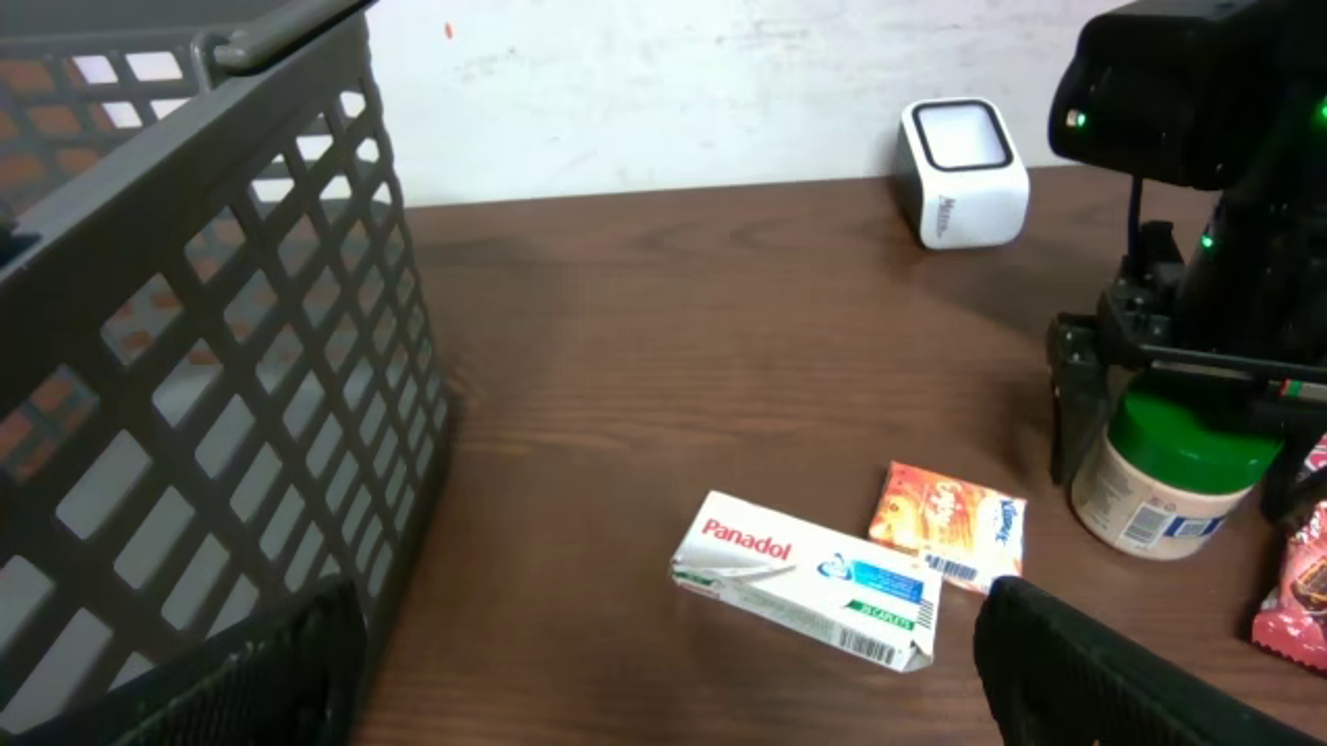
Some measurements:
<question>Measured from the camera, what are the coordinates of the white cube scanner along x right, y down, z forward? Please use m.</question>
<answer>0.234, -0.161, 0.537</answer>
